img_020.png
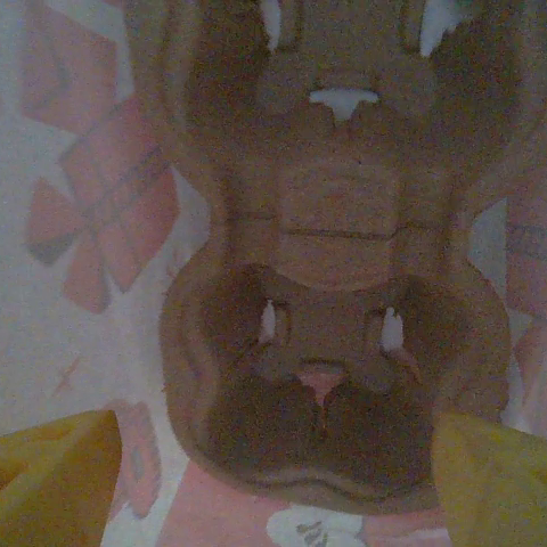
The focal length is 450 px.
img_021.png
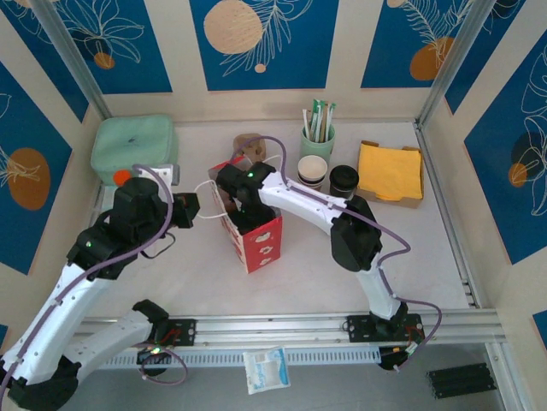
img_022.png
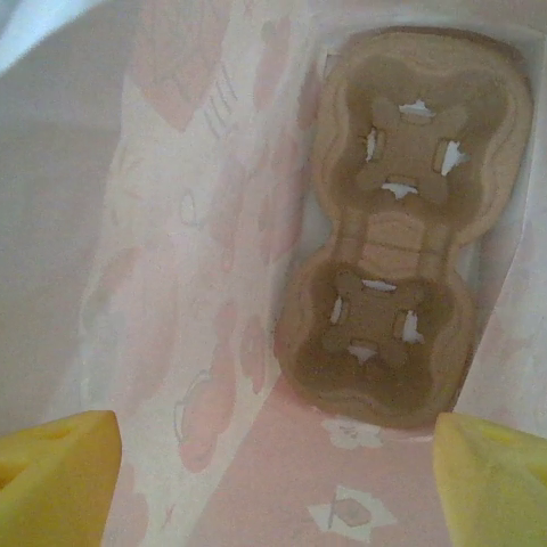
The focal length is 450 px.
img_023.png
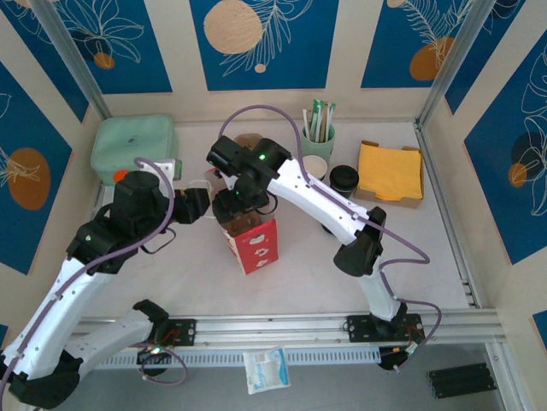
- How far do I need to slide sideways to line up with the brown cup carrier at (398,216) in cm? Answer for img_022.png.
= 6.9 to the right
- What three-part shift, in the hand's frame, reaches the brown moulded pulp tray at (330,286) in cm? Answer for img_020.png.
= 1.5 to the right / 1.1 up / 4.5 forward
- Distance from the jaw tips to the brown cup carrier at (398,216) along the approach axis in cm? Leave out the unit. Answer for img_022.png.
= 17.0
